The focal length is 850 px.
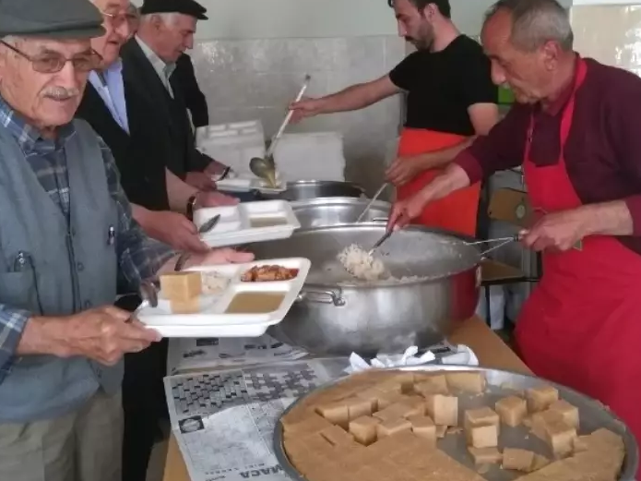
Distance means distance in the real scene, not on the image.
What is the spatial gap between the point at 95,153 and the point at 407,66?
1967 mm

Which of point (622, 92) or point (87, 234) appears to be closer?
point (87, 234)

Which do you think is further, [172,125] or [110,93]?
[172,125]

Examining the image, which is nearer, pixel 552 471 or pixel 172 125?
pixel 552 471

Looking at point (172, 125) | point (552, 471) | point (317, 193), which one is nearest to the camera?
point (552, 471)

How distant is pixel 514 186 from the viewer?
4.02 metres

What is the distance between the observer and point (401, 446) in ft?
4.08

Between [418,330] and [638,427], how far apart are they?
28.6 inches

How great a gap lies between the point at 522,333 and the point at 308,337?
2.42 ft

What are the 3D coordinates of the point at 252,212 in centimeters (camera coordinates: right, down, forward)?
(-18, -7, 221)

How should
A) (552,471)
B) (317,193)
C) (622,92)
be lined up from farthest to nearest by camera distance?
1. (317,193)
2. (622,92)
3. (552,471)

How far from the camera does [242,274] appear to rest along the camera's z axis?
5.24 ft

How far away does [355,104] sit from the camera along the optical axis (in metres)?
3.78

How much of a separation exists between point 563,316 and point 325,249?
1.88 ft

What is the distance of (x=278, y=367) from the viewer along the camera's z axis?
5.32 feet

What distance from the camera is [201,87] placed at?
5.56 m

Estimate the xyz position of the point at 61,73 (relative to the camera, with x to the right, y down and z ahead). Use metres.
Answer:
(-0.42, -0.27, 1.35)

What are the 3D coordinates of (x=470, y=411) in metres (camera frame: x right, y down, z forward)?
(0.23, 0.26, 1.30)

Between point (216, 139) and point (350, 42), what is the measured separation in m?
1.81

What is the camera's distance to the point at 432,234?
202cm

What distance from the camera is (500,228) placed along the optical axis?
396 cm

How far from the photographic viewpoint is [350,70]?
5.64 meters

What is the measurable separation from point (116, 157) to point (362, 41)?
3744 millimetres
